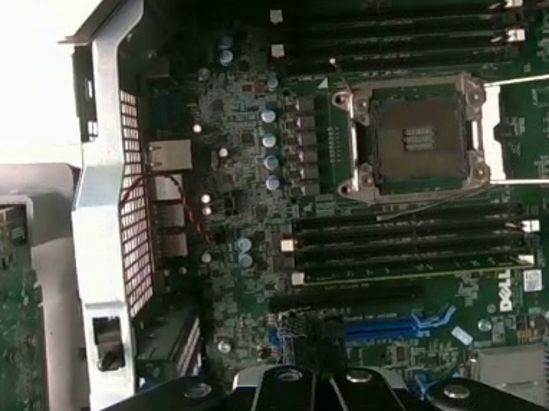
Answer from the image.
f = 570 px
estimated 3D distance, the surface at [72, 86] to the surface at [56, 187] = 16.8 cm.
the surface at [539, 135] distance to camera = 34.9 cm.
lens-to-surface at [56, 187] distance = 36.6 cm.
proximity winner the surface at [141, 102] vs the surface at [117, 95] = The surface at [117, 95].
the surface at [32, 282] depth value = 34.4 cm.
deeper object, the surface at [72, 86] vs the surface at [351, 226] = The surface at [351, 226].
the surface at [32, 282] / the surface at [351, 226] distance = 19.6 cm.
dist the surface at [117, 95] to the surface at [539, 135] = 26.3 cm.
